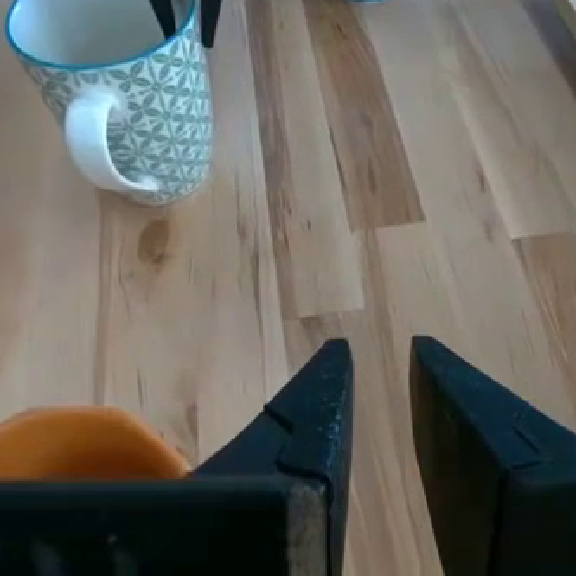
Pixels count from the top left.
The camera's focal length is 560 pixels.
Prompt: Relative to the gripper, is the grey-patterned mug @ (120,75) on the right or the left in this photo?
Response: left

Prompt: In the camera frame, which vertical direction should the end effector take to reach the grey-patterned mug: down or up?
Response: up

